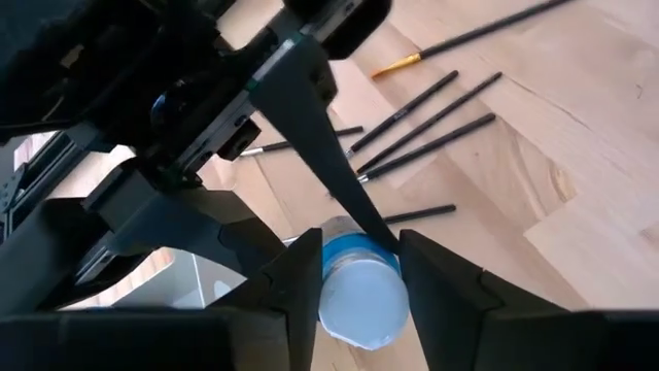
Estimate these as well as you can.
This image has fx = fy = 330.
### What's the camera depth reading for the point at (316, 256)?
Roughly 8.7 cm

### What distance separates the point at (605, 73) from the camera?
Roughly 21.8 cm

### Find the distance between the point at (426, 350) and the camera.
Roughly 8.4 cm

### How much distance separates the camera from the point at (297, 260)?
Roughly 8.1 cm

